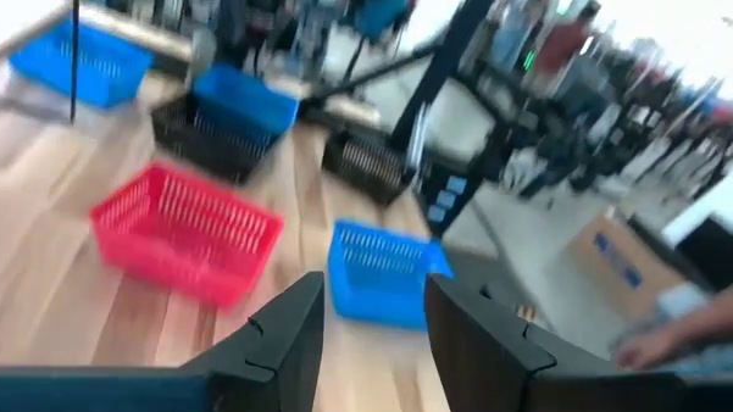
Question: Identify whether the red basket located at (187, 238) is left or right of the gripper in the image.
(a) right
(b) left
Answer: (b)

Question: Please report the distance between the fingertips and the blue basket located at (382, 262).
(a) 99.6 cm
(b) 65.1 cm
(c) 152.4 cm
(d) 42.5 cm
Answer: (d)

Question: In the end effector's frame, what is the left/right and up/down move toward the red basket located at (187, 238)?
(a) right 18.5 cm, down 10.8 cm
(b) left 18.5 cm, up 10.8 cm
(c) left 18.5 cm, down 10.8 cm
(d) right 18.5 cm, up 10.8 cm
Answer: (c)

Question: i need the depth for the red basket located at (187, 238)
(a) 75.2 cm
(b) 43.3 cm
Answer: (b)

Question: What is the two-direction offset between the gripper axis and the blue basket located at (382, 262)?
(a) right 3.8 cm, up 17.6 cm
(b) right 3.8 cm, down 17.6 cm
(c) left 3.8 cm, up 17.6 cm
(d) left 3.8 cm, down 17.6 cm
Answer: (b)

